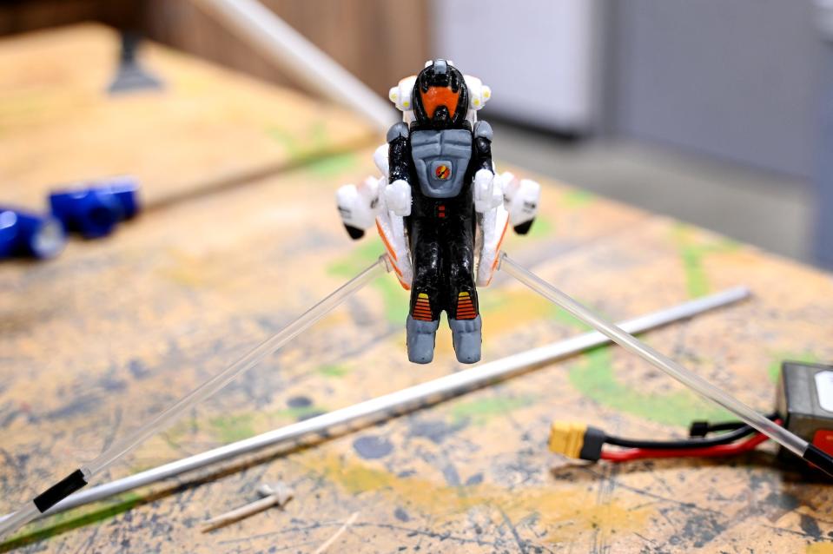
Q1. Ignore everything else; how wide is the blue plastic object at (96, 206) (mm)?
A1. ~29 mm

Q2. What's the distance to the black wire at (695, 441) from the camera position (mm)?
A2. ~526 mm

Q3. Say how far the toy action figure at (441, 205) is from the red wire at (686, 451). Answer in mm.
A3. ~147 mm

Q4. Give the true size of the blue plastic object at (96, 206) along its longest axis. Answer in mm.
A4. ~47 mm

